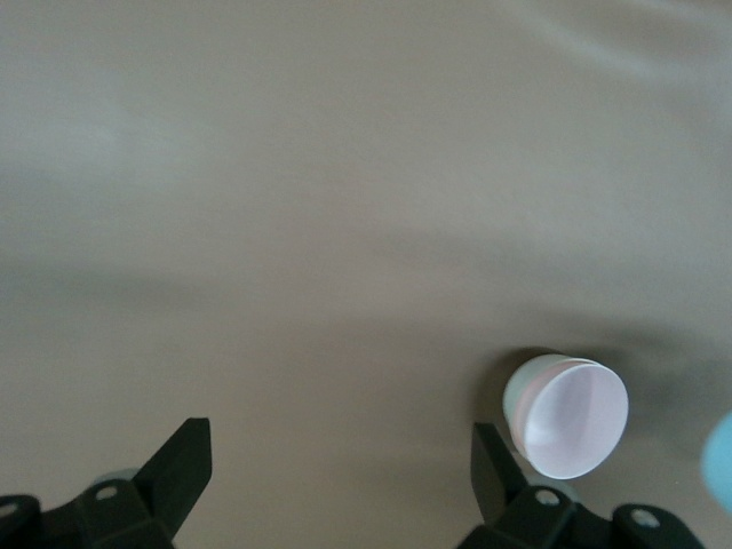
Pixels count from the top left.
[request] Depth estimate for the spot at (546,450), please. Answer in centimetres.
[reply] Close to 41.1 cm.
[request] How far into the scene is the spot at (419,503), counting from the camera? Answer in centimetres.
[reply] Roughly 46.1 cm.
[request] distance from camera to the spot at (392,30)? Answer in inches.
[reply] The spot at (392,30) sits about 15.2 in away.
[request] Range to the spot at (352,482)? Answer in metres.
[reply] About 0.448 m from the camera.
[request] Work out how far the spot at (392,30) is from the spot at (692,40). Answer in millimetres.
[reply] Around 293 mm.
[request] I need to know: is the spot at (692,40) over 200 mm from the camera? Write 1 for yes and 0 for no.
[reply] 1
